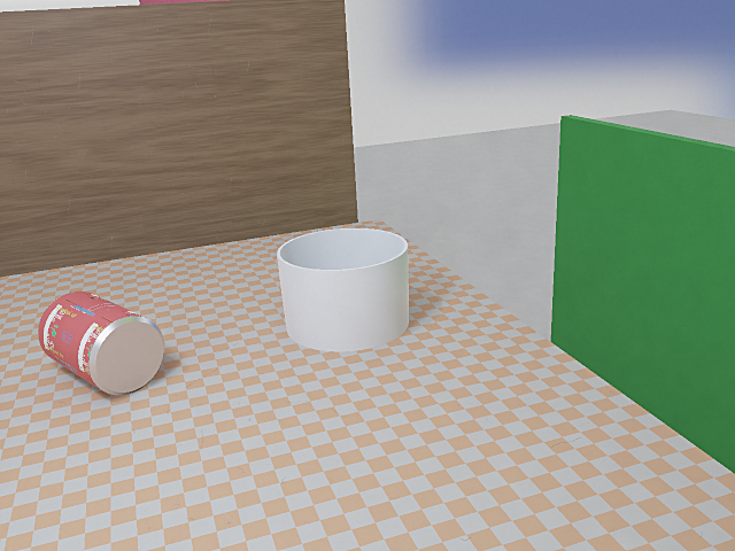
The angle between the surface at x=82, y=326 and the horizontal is 37°.
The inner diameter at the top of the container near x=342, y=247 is 13.0 cm.
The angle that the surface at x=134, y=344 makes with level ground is 90°.
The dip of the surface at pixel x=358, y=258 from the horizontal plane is 89°.
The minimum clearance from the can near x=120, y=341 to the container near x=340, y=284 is 12.7 cm.
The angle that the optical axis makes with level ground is 21°.
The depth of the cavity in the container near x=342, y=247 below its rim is 8.2 cm.
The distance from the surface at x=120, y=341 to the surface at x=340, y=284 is 20.5 cm.
